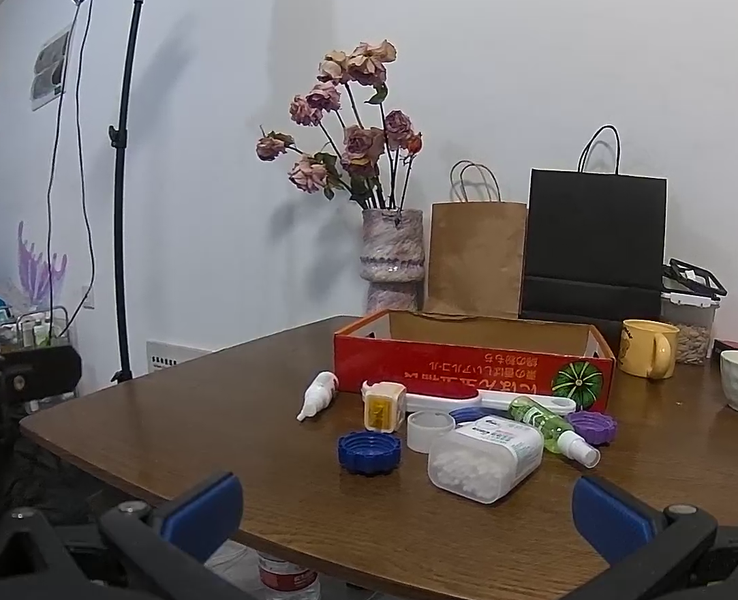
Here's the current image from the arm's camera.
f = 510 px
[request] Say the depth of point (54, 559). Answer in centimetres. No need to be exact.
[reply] Approximately 6cm.
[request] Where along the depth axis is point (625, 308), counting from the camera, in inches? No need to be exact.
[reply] Close to 32in.
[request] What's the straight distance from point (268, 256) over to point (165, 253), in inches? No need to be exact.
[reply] Looks like 16in.
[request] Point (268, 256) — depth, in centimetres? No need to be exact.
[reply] Roughly 130cm from the viewpoint.
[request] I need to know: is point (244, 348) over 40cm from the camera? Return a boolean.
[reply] true
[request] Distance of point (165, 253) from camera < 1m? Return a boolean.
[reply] false
